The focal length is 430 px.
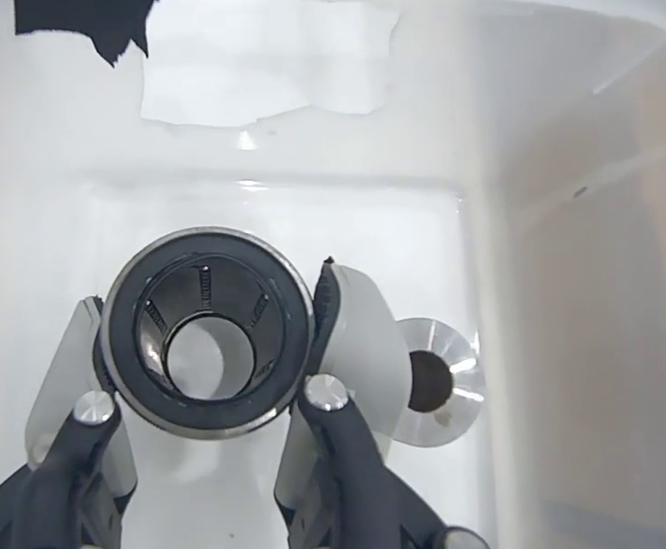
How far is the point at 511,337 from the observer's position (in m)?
0.188

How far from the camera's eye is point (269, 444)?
0.166 m

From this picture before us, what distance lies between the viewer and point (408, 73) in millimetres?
140

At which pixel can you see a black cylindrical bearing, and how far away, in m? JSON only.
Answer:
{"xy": [208, 355], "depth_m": 0.166}

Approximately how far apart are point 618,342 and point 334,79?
115mm

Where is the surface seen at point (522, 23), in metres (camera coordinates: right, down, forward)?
(0.049, -0.066, 0.127)

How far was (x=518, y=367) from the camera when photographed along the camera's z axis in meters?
0.183

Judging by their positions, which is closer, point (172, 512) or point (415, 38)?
point (415, 38)

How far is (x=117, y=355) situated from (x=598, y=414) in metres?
0.145

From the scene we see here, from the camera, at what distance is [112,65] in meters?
0.113

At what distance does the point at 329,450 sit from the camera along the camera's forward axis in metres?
0.080

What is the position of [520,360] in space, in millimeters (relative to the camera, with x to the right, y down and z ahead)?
(70, 33, 182)

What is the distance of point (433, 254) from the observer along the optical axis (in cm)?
20.4

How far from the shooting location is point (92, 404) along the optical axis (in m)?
0.079

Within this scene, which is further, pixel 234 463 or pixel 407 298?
pixel 407 298

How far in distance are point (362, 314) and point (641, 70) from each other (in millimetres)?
108

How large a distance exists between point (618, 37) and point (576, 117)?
0.029 meters

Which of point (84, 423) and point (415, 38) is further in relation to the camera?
point (415, 38)
